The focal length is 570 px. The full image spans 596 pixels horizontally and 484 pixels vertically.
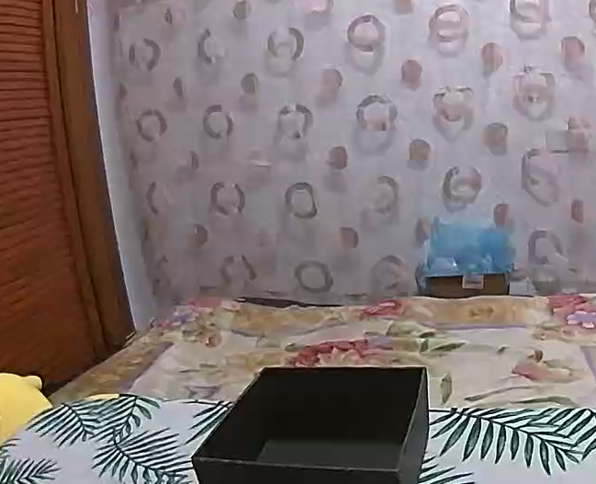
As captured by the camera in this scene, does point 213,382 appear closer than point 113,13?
Yes

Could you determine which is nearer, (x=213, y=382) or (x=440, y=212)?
(x=213, y=382)

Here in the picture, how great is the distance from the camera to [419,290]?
2.15 m

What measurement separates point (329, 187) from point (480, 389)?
1.35m

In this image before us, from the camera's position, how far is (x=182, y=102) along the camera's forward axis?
7.731 ft

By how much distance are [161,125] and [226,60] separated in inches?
15.71

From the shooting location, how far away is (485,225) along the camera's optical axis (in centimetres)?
213.3

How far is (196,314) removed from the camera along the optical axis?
5.305 ft

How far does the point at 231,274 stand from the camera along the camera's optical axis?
2.46 meters

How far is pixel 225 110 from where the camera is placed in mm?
2315

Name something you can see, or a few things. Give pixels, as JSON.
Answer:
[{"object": "empty black box", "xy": [317, 456]}]

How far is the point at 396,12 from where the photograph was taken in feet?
6.81

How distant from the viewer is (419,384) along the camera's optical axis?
0.39 metres

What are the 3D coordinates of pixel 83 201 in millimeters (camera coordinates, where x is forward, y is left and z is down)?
(1507, 596, -133)

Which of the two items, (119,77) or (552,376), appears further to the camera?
(119,77)

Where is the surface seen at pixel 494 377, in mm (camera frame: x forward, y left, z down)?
(1090, -404, 269)

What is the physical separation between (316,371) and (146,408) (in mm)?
199

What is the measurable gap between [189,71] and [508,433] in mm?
2219
